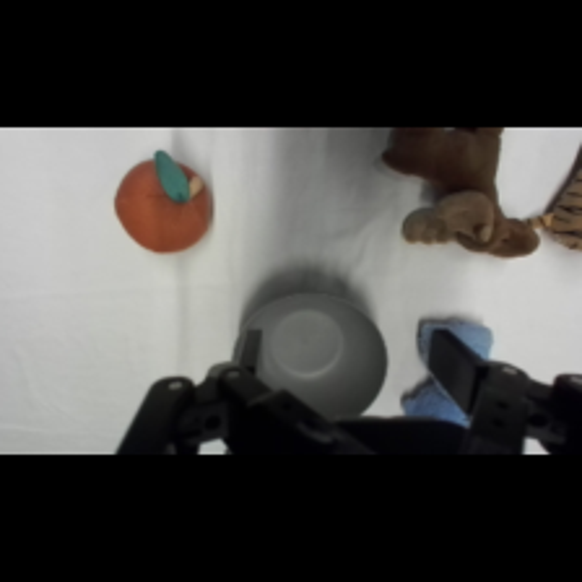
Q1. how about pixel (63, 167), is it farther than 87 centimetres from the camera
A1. nope

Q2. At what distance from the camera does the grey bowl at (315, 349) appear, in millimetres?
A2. approximately 414 millimetres

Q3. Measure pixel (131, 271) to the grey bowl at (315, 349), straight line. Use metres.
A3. approximately 0.25 metres

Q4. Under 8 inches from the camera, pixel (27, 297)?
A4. nope

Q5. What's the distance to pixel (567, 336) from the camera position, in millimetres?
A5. approximately 410 millimetres

